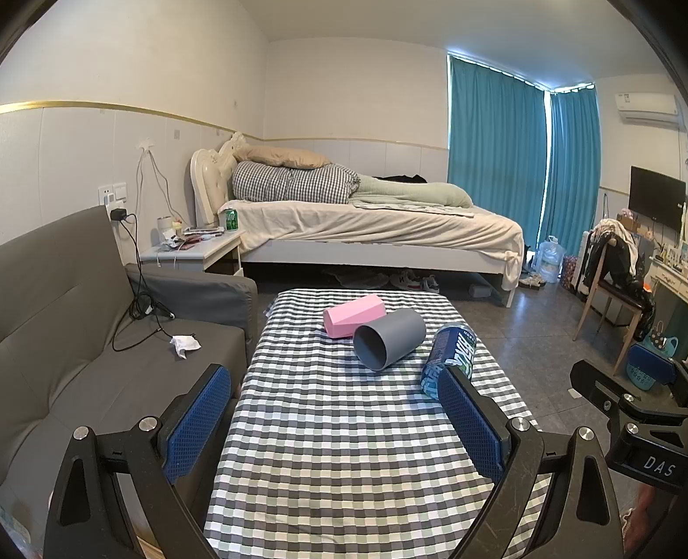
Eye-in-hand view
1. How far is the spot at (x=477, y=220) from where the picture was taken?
Close to 152.1 cm.
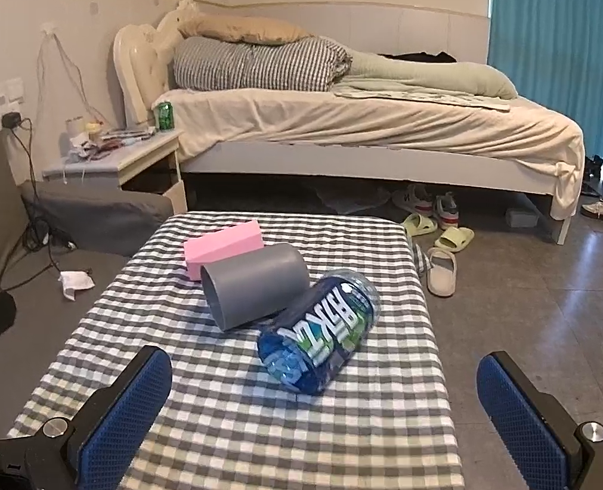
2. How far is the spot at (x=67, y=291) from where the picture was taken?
Close to 71.3 cm.
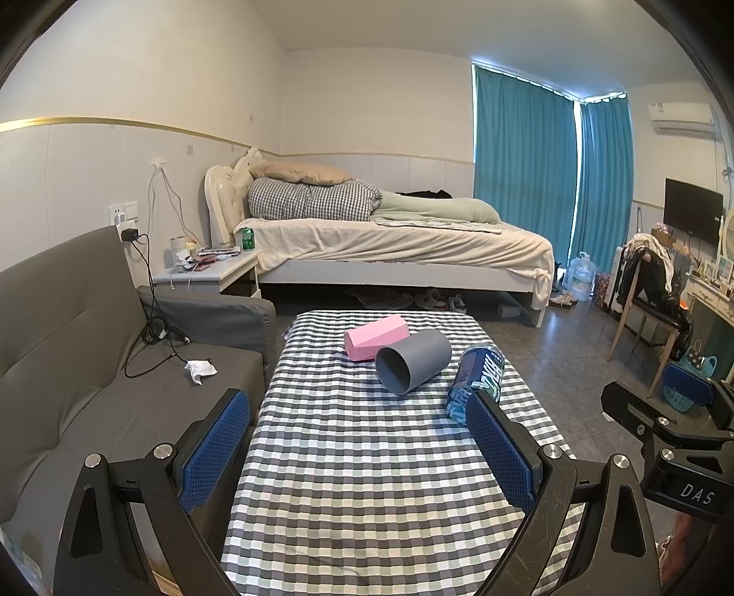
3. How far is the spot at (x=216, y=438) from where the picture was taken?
Close to 8.1 cm.
